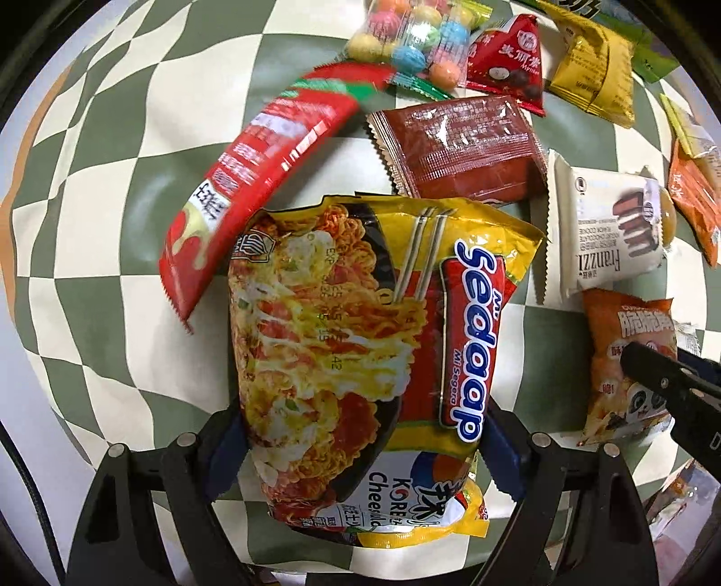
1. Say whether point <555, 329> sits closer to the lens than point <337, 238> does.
no
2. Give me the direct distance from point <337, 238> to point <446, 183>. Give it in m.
0.060
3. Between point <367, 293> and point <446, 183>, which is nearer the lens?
point <367, 293>
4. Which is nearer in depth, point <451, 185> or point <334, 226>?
point <334, 226>
